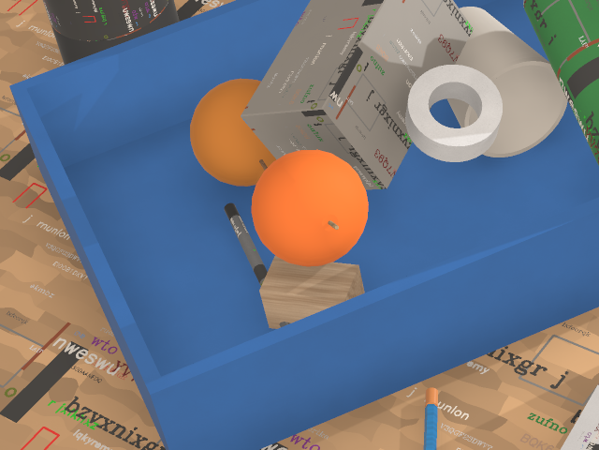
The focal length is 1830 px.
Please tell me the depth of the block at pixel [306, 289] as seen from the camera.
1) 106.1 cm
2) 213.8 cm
1) 106.1 cm
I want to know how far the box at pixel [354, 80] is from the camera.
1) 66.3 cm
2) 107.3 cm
2) 107.3 cm
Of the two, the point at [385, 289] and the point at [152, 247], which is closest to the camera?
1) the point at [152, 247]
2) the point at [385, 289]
2) the point at [385, 289]
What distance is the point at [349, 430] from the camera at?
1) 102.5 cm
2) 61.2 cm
1) 102.5 cm
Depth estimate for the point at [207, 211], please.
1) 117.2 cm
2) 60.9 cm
1) 117.2 cm
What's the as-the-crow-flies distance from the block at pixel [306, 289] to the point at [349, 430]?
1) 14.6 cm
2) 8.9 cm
2) 8.9 cm
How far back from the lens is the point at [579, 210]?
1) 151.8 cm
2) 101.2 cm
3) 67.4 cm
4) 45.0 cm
2) 101.2 cm
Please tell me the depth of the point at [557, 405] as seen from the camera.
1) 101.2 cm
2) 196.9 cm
1) 101.2 cm
